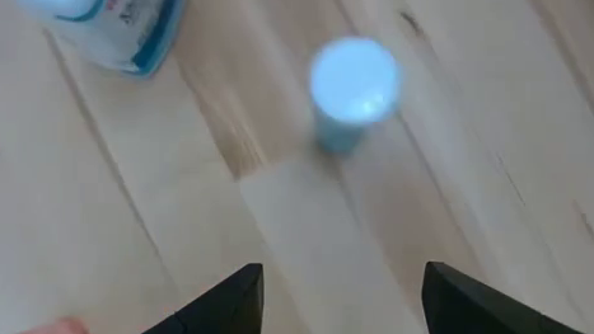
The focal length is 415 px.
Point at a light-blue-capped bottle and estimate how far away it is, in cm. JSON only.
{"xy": [352, 87], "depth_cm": 12.1}
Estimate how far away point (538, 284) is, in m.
0.182
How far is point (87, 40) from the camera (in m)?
0.146
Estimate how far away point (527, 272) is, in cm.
18.2
